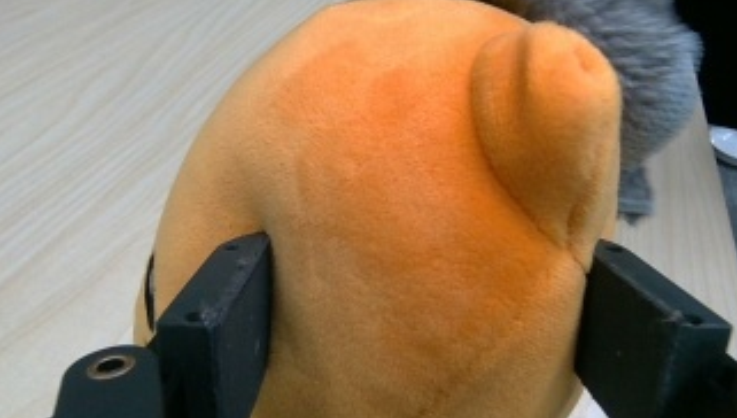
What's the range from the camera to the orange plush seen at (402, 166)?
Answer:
roughly 7.8 cm
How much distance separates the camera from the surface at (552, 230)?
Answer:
roughly 7.8 cm
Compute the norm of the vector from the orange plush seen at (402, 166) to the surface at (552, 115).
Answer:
roughly 2.3 cm
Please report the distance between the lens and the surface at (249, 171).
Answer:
roughly 8.8 cm
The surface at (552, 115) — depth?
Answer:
roughly 7.3 cm
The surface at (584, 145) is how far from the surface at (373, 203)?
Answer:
roughly 3.2 cm
